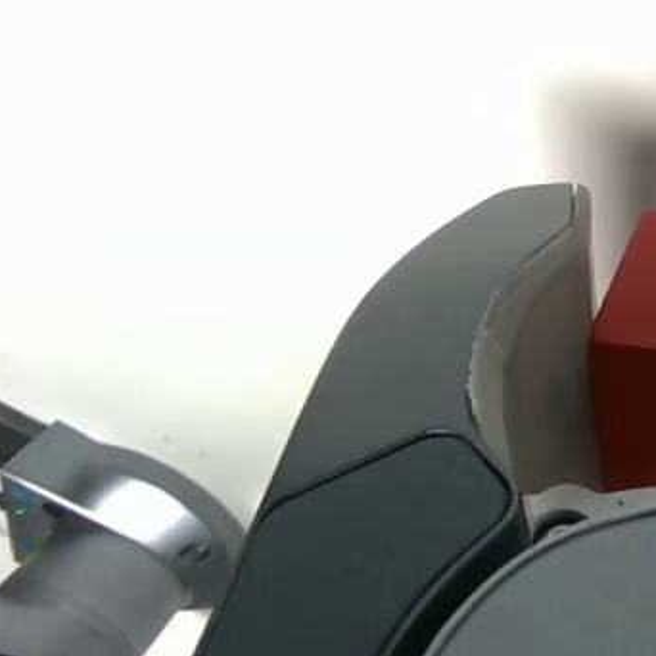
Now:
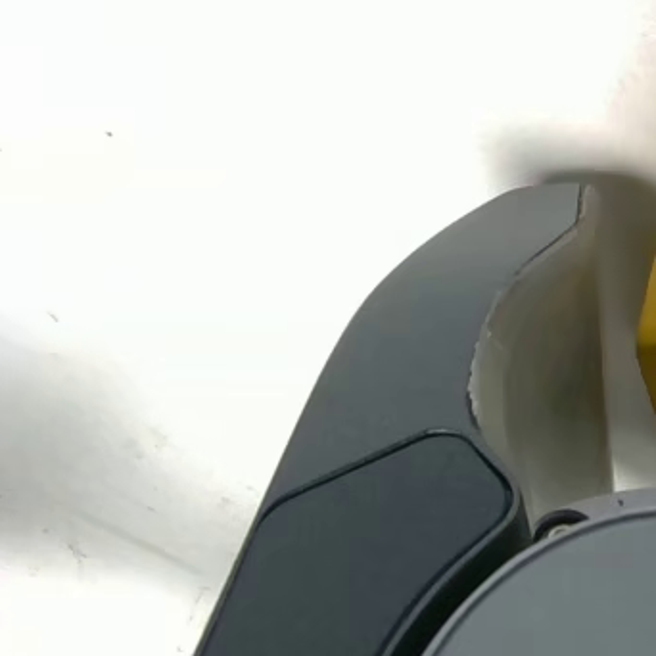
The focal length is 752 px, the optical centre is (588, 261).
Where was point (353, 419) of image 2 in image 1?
on the gripper
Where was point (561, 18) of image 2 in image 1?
out of view
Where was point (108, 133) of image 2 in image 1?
out of view
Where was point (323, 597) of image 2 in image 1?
on the gripper
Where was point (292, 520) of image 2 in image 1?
on the gripper
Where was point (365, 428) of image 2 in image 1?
on the gripper
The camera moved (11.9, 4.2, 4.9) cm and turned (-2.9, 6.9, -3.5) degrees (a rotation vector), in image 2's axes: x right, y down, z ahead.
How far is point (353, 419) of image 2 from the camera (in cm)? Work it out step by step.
Match in image 1: it moves with the camera, so can't triangulate
Depth ~ 7.7 cm
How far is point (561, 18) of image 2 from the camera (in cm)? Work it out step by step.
Match in image 1: out of view, so can't triangulate
Depth ~ 12.6 cm
